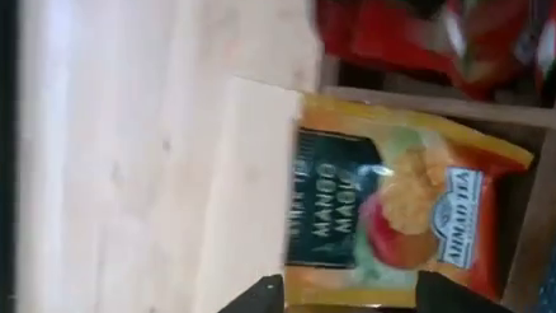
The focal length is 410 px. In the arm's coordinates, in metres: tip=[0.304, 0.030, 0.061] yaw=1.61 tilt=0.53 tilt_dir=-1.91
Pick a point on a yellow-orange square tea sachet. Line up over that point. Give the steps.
Yellow-orange square tea sachet: pixel (399, 218)
Where the gripper would land: (365, 268)
Gap right in the image ~ 0.009 m
Gap up in the image ~ 0.015 m
Image right, in the arm's axes = (cos(yaw), sin(yaw)) = (cos(1.61), sin(1.61)) = (-0.039, 0.999)
Image up, in the arm's axes = (-sin(yaw), cos(yaw)) = (-0.999, -0.039)
Move = gap right * image right + gap up * image up = 0.009 * (-0.039, 0.999) + 0.015 * (-0.999, -0.039) = (-0.015, 0.008) m
Goal = tip + move = (0.304, 0.030) + (-0.015, 0.008) = (0.289, 0.038) m
Distance to move = sqrt((-0.015)**2 + 0.008**2) = 0.017 m
Lined up already (within 0.02 m)? 0.017 < 0.02, so yes
